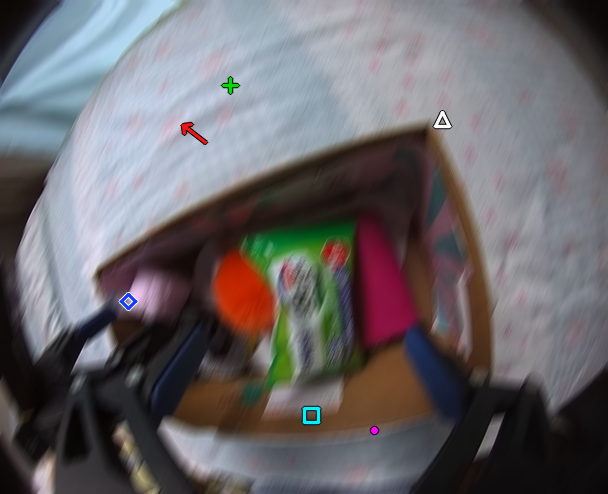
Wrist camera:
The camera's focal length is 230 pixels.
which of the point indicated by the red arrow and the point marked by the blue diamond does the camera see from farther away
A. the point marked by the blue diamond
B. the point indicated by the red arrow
B
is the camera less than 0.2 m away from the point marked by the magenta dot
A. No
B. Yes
B
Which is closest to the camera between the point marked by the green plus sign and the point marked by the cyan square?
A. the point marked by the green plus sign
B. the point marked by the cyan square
B
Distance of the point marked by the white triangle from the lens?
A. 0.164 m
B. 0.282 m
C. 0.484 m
A
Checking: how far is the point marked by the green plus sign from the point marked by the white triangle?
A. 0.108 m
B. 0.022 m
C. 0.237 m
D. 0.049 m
C
